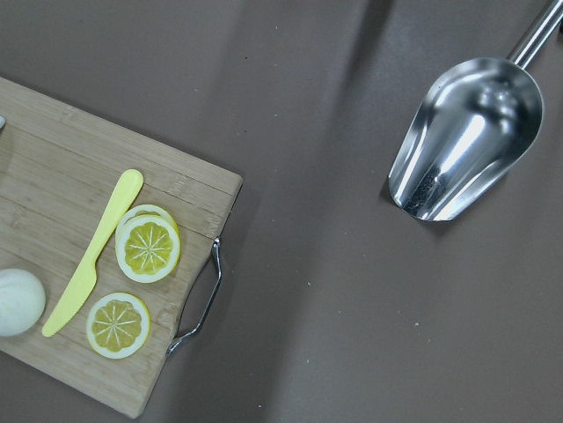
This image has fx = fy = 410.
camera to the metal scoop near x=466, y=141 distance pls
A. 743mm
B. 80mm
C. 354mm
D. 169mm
C. 354mm
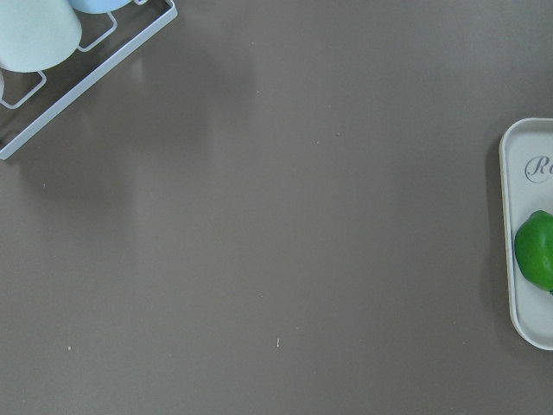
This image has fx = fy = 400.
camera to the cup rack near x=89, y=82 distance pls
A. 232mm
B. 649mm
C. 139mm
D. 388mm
D. 388mm
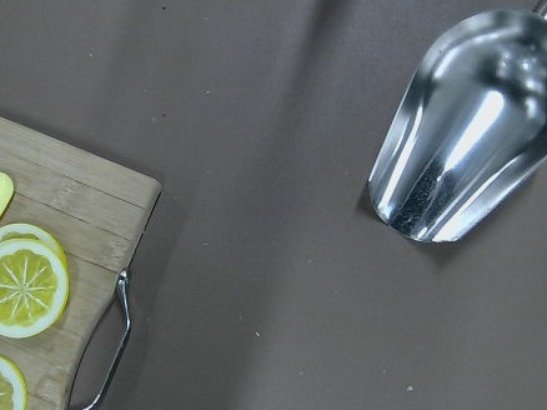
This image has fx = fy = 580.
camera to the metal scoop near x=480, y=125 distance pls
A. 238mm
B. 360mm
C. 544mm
B. 360mm
